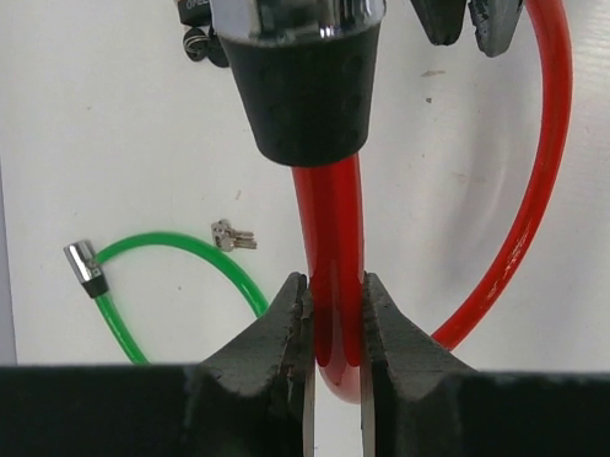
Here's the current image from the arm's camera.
camera-nearest of the point at (183, 296) and the point at (448, 134): The point at (448, 134)
3D distance between the point at (183, 296) and the point at (608, 81): 37.4 centimetres
camera range to the point at (63, 95): 47.4 centimetres
depth reading for the point at (32, 273): 57.2 centimetres
the point at (257, 44) depth (from camera): 7.4 centimetres
